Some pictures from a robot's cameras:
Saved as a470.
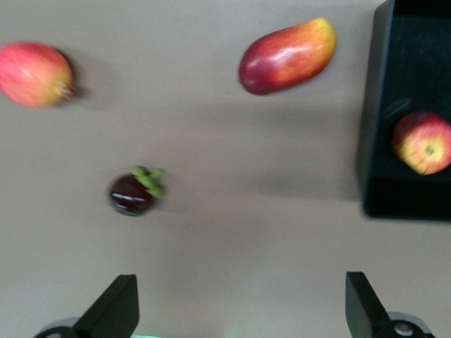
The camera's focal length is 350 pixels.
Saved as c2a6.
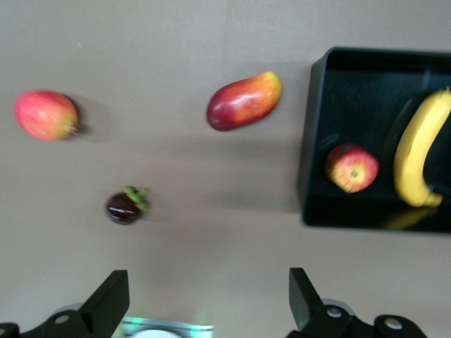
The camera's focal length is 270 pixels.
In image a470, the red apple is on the right.
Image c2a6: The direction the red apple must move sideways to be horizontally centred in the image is left.
